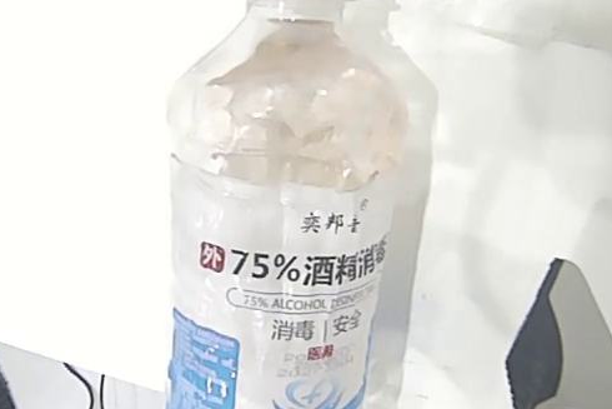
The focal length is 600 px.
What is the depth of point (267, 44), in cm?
15.7
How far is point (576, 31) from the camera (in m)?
0.157
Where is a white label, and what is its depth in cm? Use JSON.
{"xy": [279, 273], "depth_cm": 15.3}
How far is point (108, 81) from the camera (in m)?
0.227
